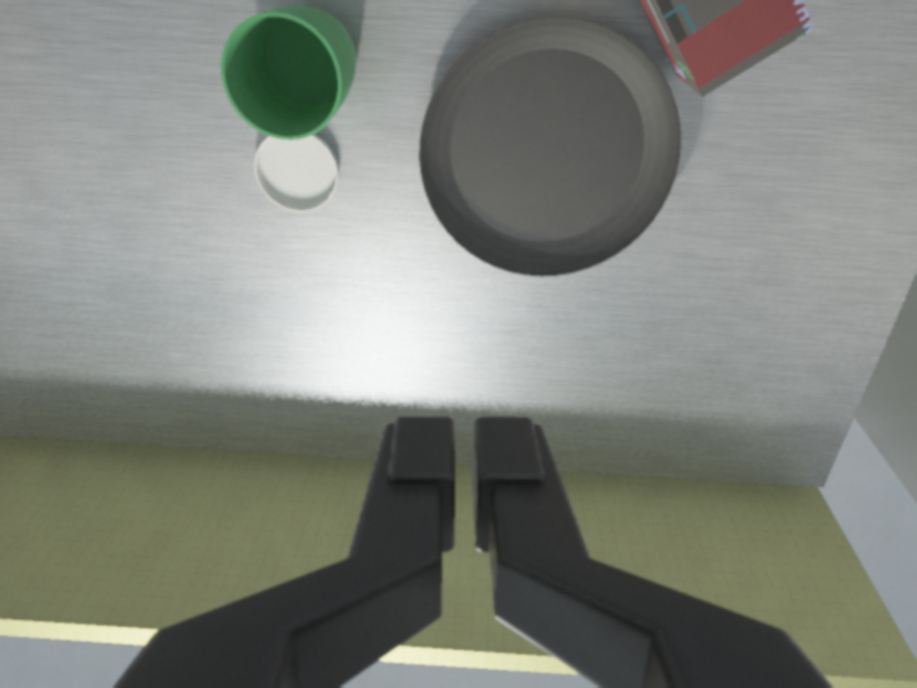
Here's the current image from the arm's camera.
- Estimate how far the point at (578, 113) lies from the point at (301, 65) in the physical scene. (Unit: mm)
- 203 mm
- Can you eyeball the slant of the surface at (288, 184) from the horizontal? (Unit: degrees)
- 0°
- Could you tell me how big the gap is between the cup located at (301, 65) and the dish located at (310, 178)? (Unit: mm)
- 18 mm
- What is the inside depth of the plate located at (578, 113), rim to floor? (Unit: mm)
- 19 mm
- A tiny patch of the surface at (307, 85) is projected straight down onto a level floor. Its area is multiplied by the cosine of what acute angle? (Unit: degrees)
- 0°
